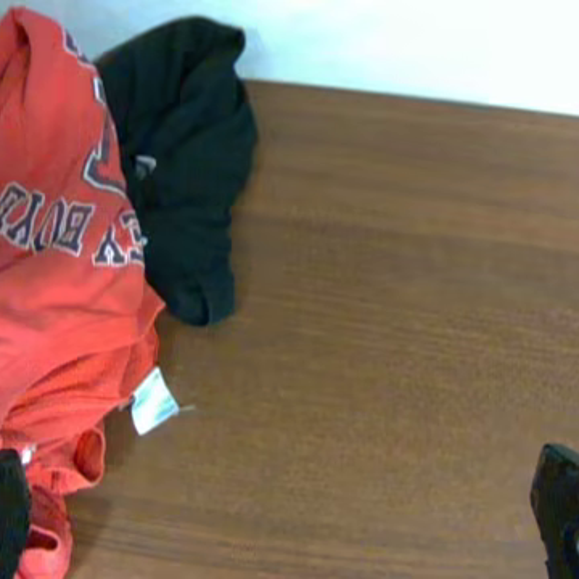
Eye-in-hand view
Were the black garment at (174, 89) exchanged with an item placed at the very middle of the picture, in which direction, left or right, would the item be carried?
left
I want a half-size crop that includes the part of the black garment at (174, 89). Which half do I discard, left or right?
right
